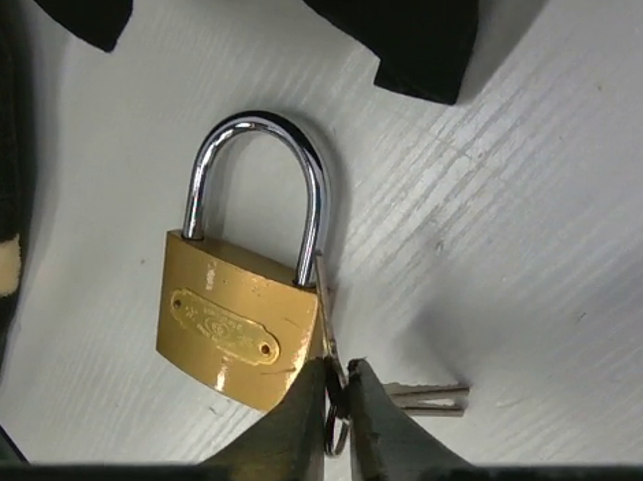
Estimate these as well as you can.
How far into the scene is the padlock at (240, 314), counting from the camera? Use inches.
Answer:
Maybe 7.1 in.
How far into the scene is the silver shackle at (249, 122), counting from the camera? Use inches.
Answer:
Maybe 6.6 in.
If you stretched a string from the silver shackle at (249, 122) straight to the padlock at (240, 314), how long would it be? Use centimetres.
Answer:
My estimate is 6.3 cm.
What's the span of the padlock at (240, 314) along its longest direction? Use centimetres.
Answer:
close to 9.8 cm
